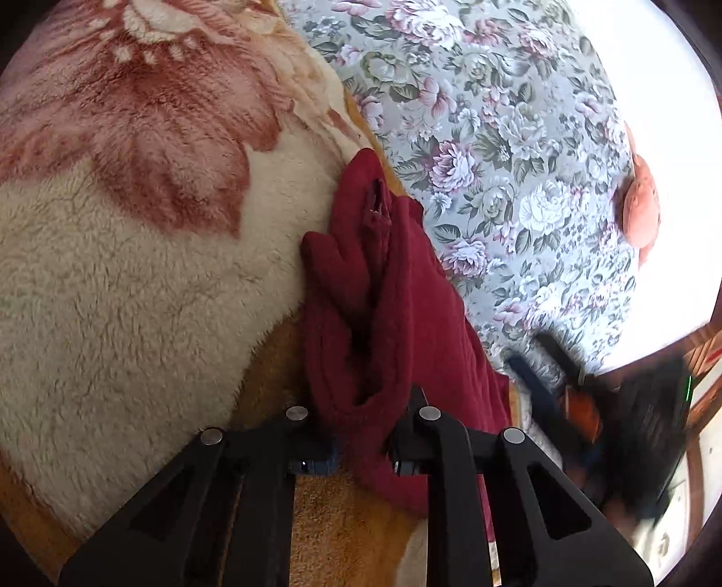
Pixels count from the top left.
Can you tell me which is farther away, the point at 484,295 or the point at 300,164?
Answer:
point at 484,295
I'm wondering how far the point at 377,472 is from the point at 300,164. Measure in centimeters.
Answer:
16.8
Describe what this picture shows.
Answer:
A black gripper is holding a piece of dark red fabric over a plush tan and cream blanket, with a floral-patterned surface behind it.
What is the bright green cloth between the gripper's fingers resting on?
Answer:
The cloth is dark red, not green; it's on a plush blanket.
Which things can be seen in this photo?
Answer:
A dark red cloth, a plush blanket, a floral-patterned surface, black gripper fingers and a blurry black device are in view.
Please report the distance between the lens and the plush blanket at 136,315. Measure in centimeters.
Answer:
5.5
